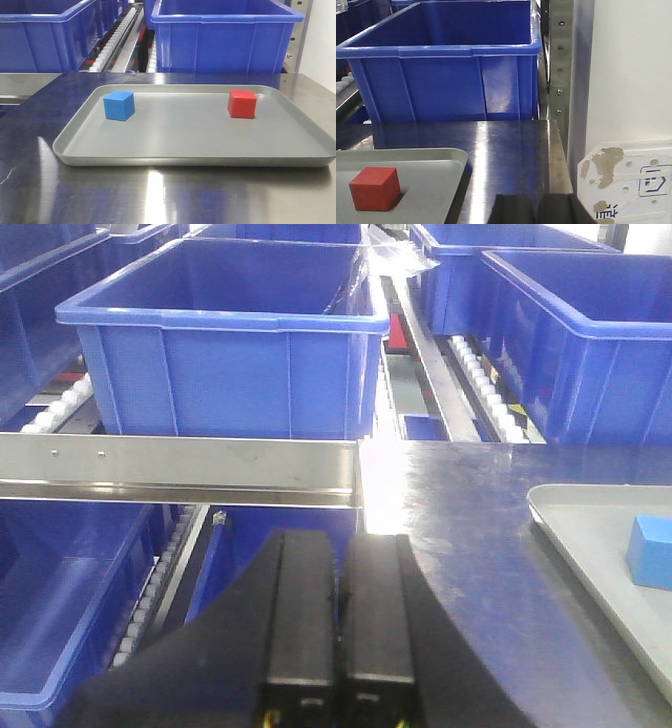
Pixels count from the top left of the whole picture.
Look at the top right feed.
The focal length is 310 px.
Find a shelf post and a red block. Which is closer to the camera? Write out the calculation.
Shelf post: at (559, 61), depth ~ 68.2 cm
Red block: at (375, 189), depth ~ 33.5 cm
Depths: 33.5 < 68.2
Closer to the camera: red block
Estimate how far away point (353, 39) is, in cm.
55.8
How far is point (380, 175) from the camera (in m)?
0.35
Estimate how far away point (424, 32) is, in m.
0.88
